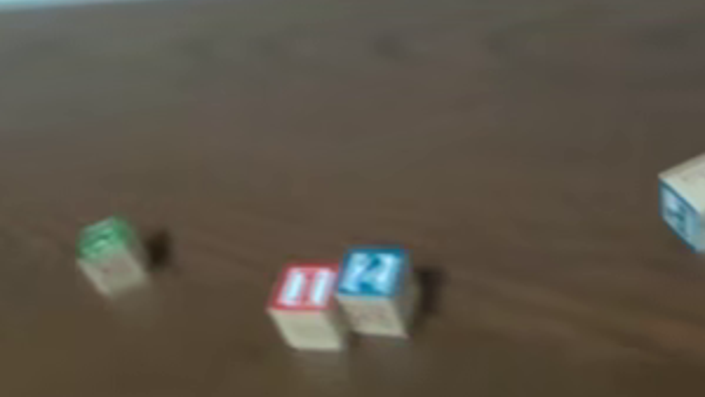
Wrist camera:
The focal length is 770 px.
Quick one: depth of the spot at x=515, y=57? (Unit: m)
0.500m
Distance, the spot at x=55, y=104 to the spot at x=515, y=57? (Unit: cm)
40.1cm
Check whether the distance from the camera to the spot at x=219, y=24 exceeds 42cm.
yes
